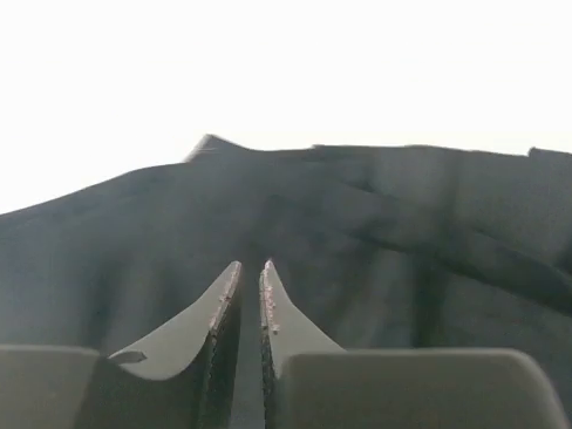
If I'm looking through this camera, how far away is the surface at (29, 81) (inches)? Estimated at 9.8 in.
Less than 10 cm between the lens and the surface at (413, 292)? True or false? False
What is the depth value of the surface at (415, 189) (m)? That's 0.308 m.
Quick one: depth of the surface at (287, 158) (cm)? Its depth is about 30.5 cm.
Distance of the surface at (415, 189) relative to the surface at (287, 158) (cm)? roughly 8.7 cm
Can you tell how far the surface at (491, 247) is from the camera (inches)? About 11.8 in.
